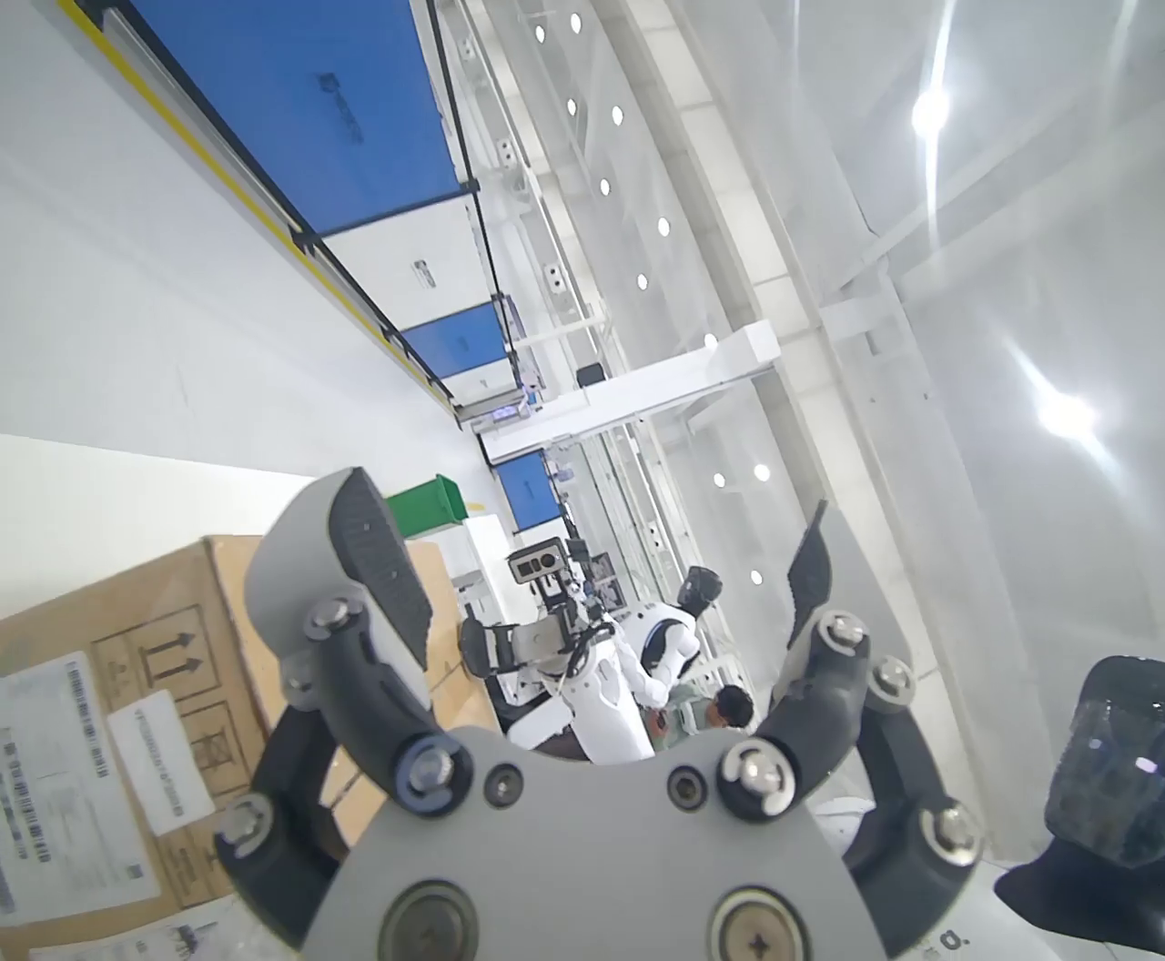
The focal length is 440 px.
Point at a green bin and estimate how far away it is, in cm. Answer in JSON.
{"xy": [434, 505], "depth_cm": 209.9}
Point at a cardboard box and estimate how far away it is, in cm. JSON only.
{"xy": [164, 625], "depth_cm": 15.5}
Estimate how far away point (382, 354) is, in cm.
360.0
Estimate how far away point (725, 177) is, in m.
4.981
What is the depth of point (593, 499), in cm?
754.5
